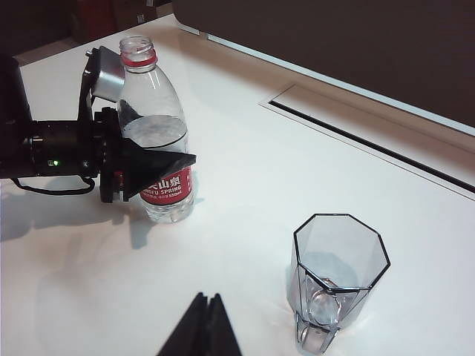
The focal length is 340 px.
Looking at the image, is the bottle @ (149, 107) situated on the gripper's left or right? left
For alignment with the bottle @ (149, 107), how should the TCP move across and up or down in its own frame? left: 8.4 cm, down: 3.0 cm
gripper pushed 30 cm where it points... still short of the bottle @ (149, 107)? no
